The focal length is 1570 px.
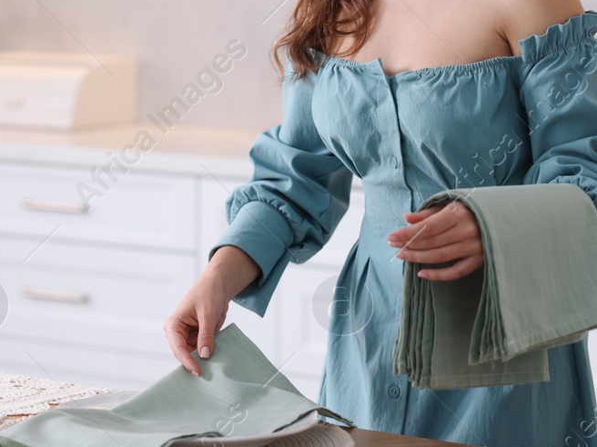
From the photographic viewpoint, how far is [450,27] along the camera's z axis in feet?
5.66

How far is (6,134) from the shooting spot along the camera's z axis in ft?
12.3

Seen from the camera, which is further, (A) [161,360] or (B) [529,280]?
(A) [161,360]

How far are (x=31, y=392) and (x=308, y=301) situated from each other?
1681 millimetres

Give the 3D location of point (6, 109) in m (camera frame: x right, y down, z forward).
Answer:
(-0.71, -0.28, 3.80)

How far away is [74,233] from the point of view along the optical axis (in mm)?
3494

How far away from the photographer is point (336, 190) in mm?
1848

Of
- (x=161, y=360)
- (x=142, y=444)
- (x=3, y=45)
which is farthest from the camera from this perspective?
(x=3, y=45)

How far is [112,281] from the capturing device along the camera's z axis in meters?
3.46

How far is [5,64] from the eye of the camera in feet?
12.8

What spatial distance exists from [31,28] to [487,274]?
2944 millimetres

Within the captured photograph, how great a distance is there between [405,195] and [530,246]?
387 mm

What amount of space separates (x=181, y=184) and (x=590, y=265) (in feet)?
6.48

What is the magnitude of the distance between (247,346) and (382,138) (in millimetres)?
376

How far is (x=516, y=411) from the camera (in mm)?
1708

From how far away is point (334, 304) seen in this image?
1.86 m

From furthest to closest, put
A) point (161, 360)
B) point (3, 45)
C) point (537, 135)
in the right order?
point (3, 45) → point (161, 360) → point (537, 135)

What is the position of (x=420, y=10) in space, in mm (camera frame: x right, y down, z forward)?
(136, -238, 1757)

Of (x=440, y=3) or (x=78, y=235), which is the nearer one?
(x=440, y=3)

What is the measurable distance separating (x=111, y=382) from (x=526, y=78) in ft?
6.55

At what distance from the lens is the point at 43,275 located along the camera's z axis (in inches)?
140

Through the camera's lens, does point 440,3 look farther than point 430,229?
Yes

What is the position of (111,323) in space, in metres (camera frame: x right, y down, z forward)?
(-0.41, 0.22, 3.47)
